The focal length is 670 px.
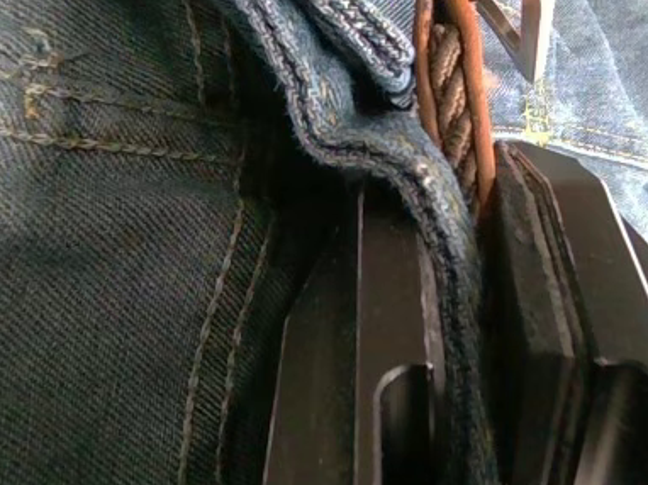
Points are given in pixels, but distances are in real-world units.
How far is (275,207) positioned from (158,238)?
0.017 metres

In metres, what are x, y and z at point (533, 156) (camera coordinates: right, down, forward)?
(0.025, -0.010, 0.079)

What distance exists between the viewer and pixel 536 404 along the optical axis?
60 millimetres

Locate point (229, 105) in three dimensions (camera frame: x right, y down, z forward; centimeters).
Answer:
(-1.3, -1.9, 9.5)

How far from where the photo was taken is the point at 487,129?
77 millimetres

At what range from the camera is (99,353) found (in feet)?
0.268

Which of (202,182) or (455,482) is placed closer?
(455,482)

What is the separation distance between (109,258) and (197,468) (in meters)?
0.027

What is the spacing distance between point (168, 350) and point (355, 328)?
31 mm

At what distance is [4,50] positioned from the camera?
0.263 feet

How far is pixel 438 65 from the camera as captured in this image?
78 mm

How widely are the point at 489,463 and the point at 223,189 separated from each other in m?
0.050

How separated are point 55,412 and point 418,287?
4.4 centimetres

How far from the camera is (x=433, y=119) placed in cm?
7.7

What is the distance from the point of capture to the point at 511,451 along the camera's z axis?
0.065 meters

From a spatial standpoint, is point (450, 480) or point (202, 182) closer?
point (450, 480)

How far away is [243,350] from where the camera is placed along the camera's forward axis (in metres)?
0.087

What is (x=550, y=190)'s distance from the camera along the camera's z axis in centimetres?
7.2

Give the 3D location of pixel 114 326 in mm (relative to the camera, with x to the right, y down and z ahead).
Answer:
(-25, 10, 83)

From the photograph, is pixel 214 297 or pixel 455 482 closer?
pixel 455 482

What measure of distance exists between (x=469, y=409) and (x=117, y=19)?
67 millimetres
